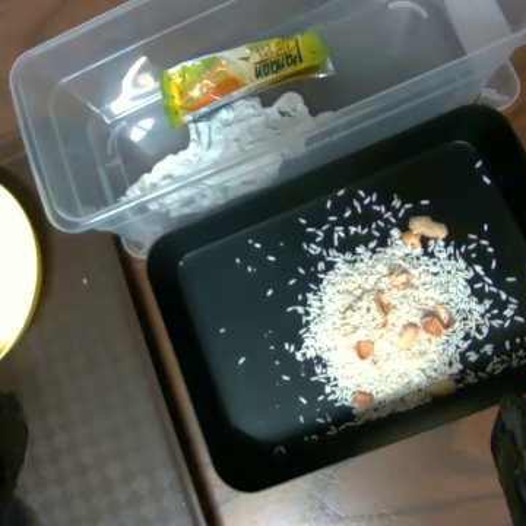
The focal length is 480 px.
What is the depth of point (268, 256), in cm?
36.8
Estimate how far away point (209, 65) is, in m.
0.366
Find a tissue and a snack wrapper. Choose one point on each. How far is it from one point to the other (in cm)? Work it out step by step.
Tissue: at (206, 146), depth ≈ 37.1 cm
Snack wrapper: at (244, 73), depth ≈ 36.7 cm
Offset in the image plane ≈ 6.3 cm
Depth offset = 37.1 − 36.7 = 0.4 cm
Total distance = √(offset in the image plane² + depth offset²) = √(6.3² + 0.4²) = 6.3 cm
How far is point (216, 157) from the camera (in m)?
0.368
